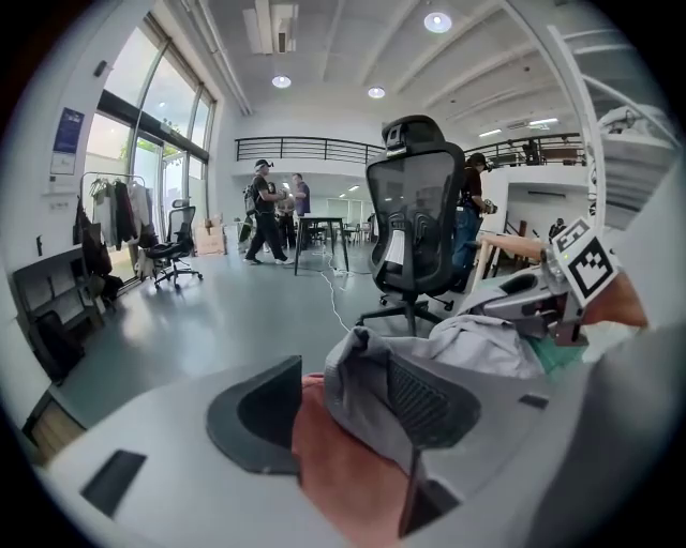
<question>Depth check: is point (398, 334) in front of point (394, 232) from the camera's point of view? Answer yes or no.</question>
<answer>No</answer>
<question>Find the depth of point (420, 167). Use inches. A rough figure will do.</question>
<answer>Approximately 22 in</answer>
<question>Looking at this photo, what's the depth of point (327, 131)? Use inches. A rough figure will do.</question>
<answer>Approximately 173 in</answer>
<question>How far is point (398, 334) away from point (420, 167)? Use inches. A rough figure will do.</question>
<answer>Approximately 38 in</answer>
<question>Is point (372, 132) nearer than 81 in to the camera or not? Answer yes or no.</question>
<answer>No</answer>
